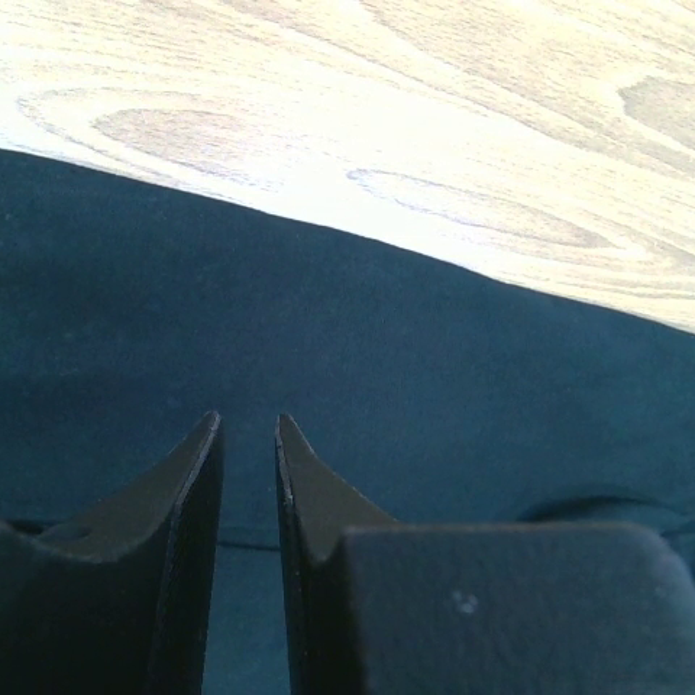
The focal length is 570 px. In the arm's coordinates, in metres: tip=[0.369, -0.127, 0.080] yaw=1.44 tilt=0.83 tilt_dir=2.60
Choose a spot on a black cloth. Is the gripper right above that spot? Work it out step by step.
Black cloth: at (26, 322)
Going straight down, the gripper lands at: (184, 386)
Gap right in the image: about -0.051 m
Gap up in the image: about 0.025 m
Image right, in the arm's axes = (cos(yaw), sin(yaw)) = (cos(1.44), sin(1.44)) = (0.130, 0.991)
Image up, in the arm's axes = (-sin(yaw), cos(yaw)) = (-0.991, 0.130)
Move = gap right * image right + gap up * image up = -0.051 * (0.130, 0.991) + 0.025 * (-0.991, 0.130) = (-0.031, -0.047) m
New position = tip + move = (0.369, -0.127) + (-0.031, -0.047) = (0.338, -0.174) m
Length of the move = sqrt((-0.031)^2 + (-0.047)^2) = 0.056 m
Lined up (within 0.02 m)? 0.056 >= 0.02, so no
